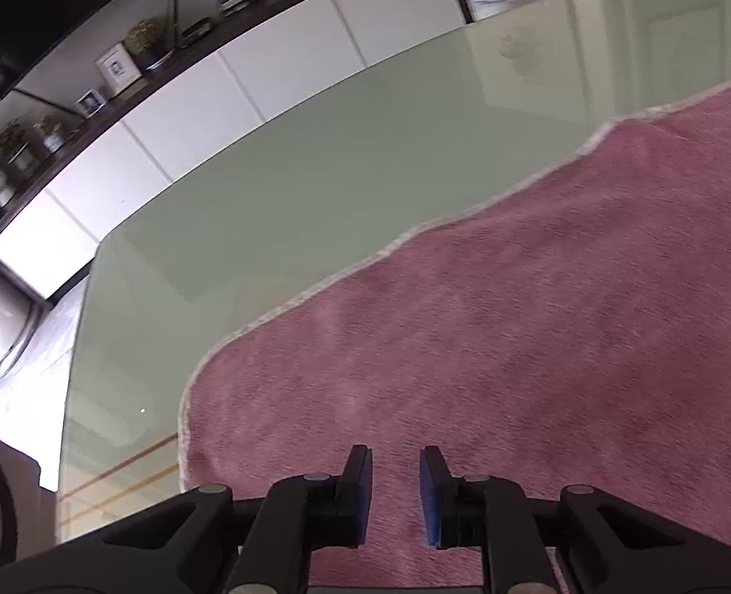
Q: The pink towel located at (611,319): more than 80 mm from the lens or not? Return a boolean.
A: True
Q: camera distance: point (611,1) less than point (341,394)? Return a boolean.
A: False
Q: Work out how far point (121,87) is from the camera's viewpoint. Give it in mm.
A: 1498 mm
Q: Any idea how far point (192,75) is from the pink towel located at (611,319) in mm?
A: 1474 mm
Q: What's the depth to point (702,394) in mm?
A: 151 mm
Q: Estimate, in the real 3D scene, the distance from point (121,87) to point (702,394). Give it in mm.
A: 1891 mm
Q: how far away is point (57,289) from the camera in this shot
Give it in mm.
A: 1725 mm
